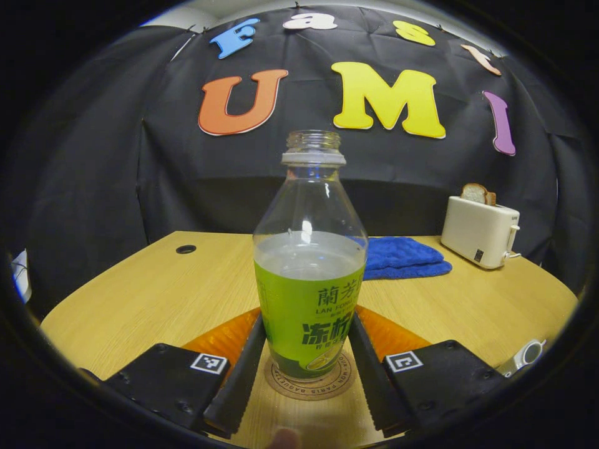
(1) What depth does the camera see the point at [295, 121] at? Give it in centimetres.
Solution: Looks like 47.5 cm.
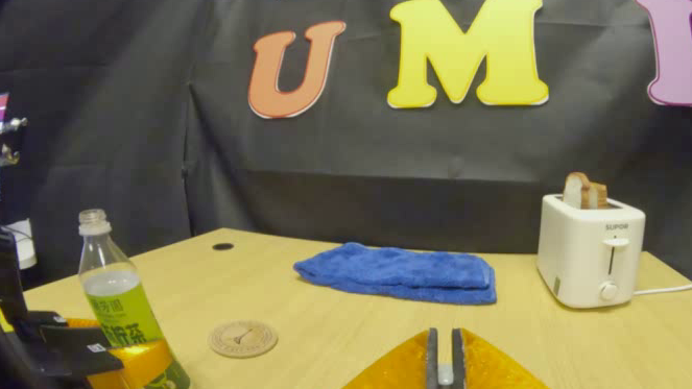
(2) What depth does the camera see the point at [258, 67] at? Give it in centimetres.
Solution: Looks like 95.8 cm.
